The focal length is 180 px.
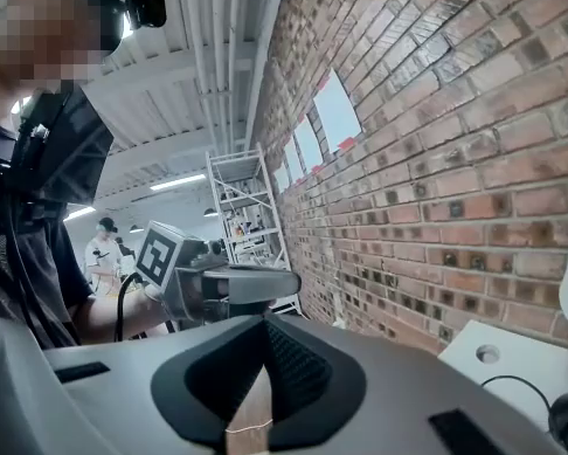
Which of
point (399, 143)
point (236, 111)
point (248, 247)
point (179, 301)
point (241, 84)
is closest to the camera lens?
point (179, 301)

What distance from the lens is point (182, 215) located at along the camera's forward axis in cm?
366.4

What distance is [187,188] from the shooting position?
11.971ft

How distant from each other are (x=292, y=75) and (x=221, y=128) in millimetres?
1757

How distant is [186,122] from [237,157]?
1.42m

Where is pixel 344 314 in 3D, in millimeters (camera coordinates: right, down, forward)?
(364, 514, 978)

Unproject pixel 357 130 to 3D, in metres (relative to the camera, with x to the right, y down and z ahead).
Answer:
(0.269, -0.347, 0.569)

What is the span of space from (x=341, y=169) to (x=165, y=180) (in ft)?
11.70

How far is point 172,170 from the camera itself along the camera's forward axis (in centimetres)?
310.4

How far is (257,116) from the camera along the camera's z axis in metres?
1.72

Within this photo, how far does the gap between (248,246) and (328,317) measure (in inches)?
78.75

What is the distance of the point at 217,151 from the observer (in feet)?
9.24

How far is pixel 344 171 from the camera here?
0.71m

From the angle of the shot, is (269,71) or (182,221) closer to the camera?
(269,71)

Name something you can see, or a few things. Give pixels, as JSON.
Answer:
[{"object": "metal shelf", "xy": [241, 219]}]

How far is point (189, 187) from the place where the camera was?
3.67 m

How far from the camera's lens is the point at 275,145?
4.763ft

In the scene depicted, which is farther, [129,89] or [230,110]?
[230,110]
